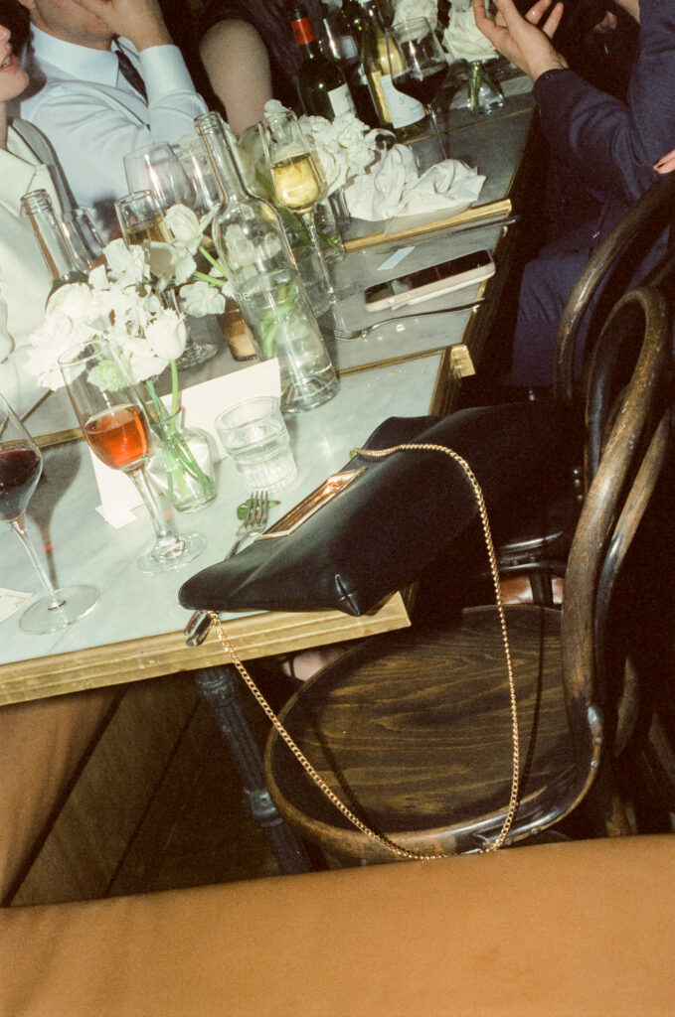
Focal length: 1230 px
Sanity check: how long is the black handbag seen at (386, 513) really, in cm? The longest visible dimension of the black handbag seen at (386, 513) is 26.1 centimeters.
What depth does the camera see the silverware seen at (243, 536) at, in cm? Relative to the camera, the silverware seen at (243, 536) sits at a depth of 93.4 centimeters.
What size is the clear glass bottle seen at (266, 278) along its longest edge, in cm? Tip to tip, the clear glass bottle seen at (266, 278) measures about 28.6 centimeters.
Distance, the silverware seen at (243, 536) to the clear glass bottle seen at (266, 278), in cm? The 3D distance between the silverware seen at (243, 536) and the clear glass bottle seen at (266, 278) comes to 30.5 centimeters.
